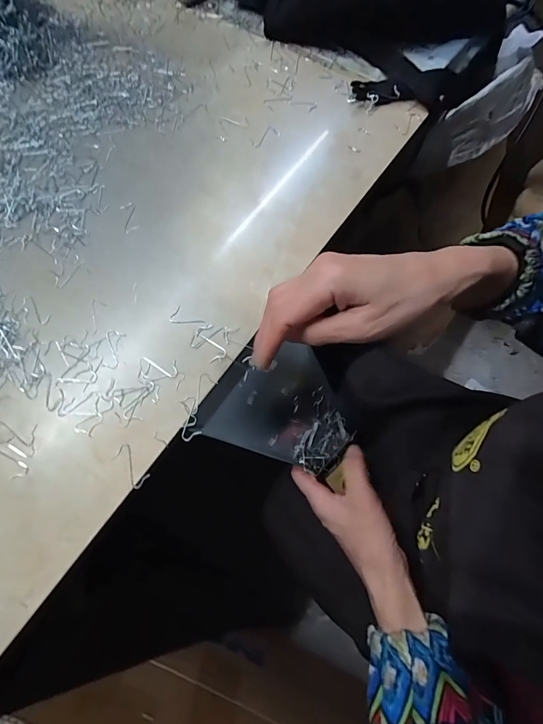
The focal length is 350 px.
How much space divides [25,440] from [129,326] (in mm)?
124

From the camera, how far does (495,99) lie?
437 mm

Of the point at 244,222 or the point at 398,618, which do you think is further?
the point at 244,222

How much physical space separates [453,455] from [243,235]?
27.0cm

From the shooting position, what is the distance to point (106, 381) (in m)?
0.289

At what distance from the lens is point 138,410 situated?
0.286 metres

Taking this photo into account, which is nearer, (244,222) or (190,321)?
(190,321)

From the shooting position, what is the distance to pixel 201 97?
381 millimetres

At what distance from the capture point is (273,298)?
0.834 feet

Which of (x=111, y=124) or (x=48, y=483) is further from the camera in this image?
(x=111, y=124)

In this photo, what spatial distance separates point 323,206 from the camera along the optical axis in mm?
345

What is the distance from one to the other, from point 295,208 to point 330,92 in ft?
0.595

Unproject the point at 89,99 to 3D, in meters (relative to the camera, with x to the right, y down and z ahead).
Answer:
(-0.219, -0.317, 0.365)

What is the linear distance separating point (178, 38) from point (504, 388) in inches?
44.80

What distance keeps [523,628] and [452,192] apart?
2.125 ft

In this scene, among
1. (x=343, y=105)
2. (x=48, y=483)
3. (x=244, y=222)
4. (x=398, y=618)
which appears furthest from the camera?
(x=343, y=105)

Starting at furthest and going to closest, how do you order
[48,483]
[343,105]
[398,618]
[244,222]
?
[343,105] > [244,222] > [398,618] > [48,483]

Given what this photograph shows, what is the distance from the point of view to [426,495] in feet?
1.254

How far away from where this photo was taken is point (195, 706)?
1.220 ft

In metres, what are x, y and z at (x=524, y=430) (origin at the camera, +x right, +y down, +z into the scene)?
(0.155, 0.040, 0.240)

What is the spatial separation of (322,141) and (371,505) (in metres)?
0.375

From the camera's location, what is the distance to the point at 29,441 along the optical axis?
0.272m

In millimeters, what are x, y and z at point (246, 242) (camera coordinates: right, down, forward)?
(-28, -124, 338)
